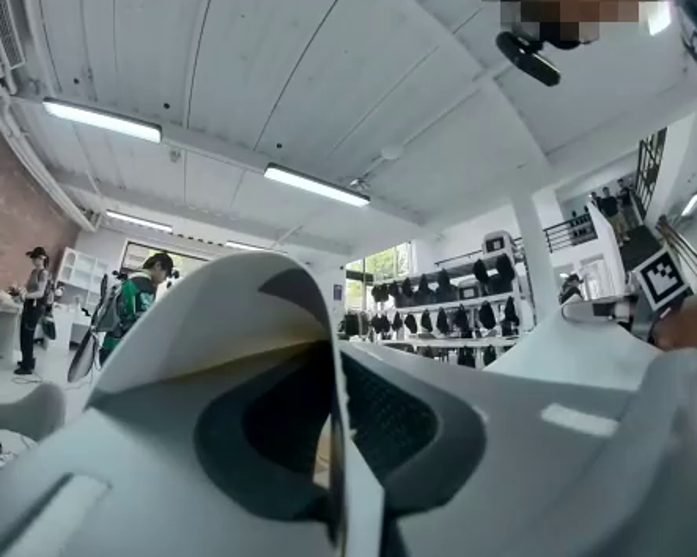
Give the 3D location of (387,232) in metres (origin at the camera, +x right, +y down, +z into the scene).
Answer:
(0.648, -0.746, 3.792)

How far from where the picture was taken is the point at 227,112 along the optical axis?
1541mm

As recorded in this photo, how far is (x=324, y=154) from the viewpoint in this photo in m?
2.118

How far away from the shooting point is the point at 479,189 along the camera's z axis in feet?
8.648

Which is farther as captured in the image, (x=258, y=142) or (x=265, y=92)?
(x=258, y=142)

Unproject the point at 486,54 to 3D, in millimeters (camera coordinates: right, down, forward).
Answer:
(1002, -1465, 1046)

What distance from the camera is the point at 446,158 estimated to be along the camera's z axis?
213.2 centimetres

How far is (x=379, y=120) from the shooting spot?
1.700 m

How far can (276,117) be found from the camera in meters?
1.638

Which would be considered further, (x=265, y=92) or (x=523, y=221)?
(x=523, y=221)

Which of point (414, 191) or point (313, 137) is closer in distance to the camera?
point (313, 137)

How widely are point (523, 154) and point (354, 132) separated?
1829 mm

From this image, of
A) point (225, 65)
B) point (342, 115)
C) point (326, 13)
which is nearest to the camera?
point (326, 13)

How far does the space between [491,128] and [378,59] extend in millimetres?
1246

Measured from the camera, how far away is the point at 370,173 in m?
2.401

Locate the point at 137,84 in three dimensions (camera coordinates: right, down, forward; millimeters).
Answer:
(-1754, -1515, 1087)

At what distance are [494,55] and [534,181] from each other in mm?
1733

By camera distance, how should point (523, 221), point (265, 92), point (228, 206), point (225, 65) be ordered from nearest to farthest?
point (225, 65)
point (265, 92)
point (523, 221)
point (228, 206)

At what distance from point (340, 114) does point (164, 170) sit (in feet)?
7.484

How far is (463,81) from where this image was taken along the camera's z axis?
128.7 centimetres

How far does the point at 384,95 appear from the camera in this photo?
145.8 cm

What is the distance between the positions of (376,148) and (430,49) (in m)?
1.030

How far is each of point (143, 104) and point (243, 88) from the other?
102.5 centimetres
